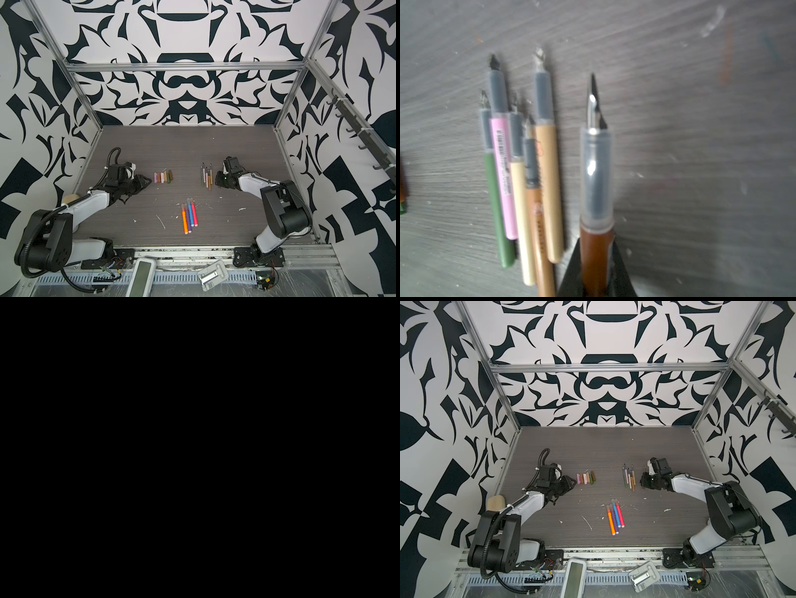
Query: Could you estimate how far pixel (444,107) is from the camera? In cm, please.
Result: 15.2 cm
Query: How far from the camera would you say pixel (470,211) is? In cm, please.
Result: 14.6 cm
Query: Quick one: depth of pixel (765,112)? In cm, please.
Result: 6.8 cm
Query: From this vantage point, how far off is pixel (655,267)? In cm, please.
Result: 8.7 cm
Query: Identify the one closer to the camera: pixel (778,63) or pixel (478,168).
Result: pixel (778,63)
